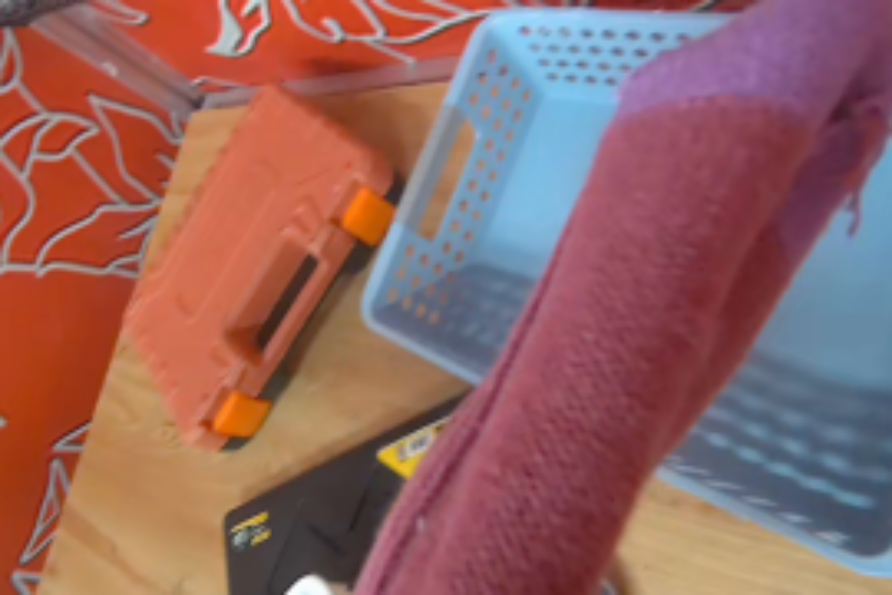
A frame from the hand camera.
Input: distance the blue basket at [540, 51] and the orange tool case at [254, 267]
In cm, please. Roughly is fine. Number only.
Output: 27
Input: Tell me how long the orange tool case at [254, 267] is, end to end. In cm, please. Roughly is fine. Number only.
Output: 27
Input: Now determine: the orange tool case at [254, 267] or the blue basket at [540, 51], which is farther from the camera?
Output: orange tool case
